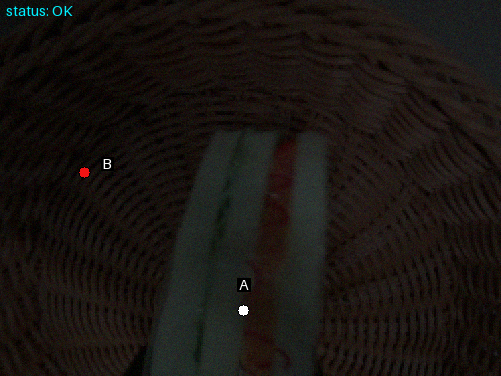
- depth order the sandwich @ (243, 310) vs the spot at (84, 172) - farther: The spot at (84, 172)
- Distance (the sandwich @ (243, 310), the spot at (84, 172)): 4.6 in
